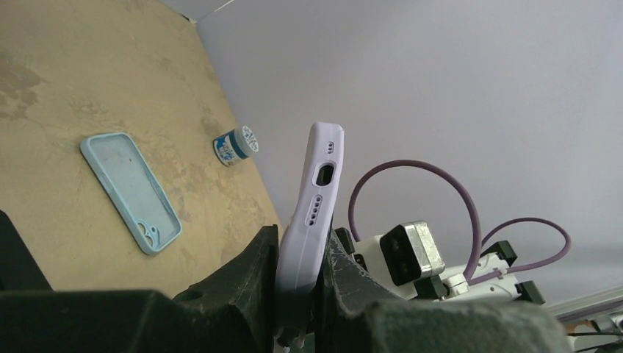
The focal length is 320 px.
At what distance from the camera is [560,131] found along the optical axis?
69.7 centimetres

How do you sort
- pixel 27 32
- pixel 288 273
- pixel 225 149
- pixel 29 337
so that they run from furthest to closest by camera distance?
1. pixel 225 149
2. pixel 27 32
3. pixel 288 273
4. pixel 29 337

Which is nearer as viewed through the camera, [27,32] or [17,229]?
[17,229]

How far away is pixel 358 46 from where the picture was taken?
0.763 m

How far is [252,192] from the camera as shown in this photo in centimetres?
72.3

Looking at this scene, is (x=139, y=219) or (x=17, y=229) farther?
(x=139, y=219)

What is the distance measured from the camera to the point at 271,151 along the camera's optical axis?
0.824m

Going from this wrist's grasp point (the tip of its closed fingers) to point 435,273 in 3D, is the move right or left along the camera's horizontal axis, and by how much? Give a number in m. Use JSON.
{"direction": "right", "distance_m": 0.093}

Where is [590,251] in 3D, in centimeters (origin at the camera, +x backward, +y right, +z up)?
(-70.9, 62.2, -16.4)

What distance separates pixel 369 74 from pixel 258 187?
383mm

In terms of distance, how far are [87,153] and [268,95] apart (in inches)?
20.77

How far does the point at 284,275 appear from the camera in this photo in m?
0.092

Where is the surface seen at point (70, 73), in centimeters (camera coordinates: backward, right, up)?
(-37.1, -29.2, 12.6)

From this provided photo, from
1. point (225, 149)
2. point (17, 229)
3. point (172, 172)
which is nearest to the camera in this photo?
point (17, 229)

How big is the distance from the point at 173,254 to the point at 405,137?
57.0 cm

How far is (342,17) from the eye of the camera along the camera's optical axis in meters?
0.764

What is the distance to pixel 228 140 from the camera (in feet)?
2.046

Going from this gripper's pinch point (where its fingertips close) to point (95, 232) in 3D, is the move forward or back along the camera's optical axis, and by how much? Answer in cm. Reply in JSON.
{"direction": "forward", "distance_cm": 17.2}

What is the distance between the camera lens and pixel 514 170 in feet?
2.372

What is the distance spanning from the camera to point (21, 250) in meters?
0.247

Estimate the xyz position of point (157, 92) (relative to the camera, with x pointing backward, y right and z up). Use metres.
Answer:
(-0.524, -0.265, 0.146)

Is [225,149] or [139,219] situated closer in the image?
[139,219]

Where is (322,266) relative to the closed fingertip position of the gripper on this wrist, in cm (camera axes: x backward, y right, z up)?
(5.2, 1.0, -0.1)

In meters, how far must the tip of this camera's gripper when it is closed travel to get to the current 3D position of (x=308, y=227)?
0.055

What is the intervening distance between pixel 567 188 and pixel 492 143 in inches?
7.56

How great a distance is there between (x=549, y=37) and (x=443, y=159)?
339 mm

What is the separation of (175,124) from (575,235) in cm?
87.8
